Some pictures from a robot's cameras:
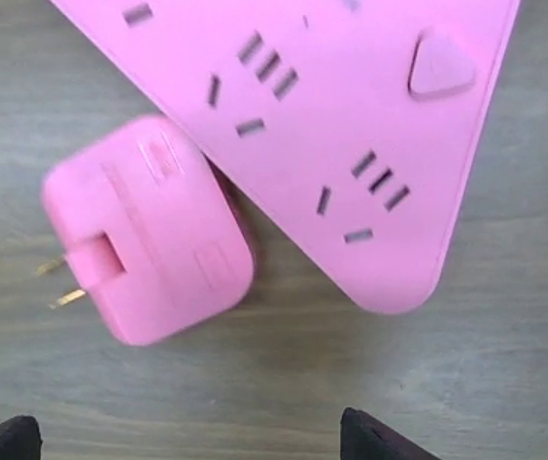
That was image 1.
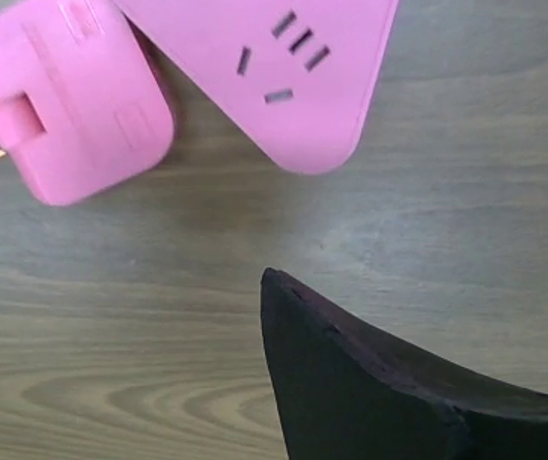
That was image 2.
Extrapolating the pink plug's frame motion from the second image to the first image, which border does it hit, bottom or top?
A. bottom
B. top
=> A
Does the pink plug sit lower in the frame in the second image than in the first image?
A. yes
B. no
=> B
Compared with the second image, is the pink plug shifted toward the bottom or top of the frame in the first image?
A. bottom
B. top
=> A
